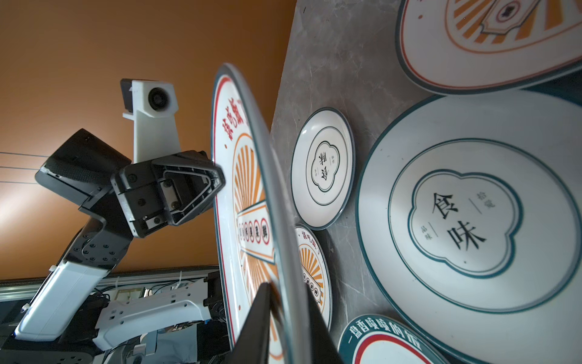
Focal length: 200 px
The spot at pixel x=331, y=15 sits 14 in from the camera.
The distance from the camera to the spot at pixel x=58, y=310 is 12 in.
The straight-line distance between the spot at pixel x=279, y=44 and the spot at pixel x=425, y=37 is 18 in.
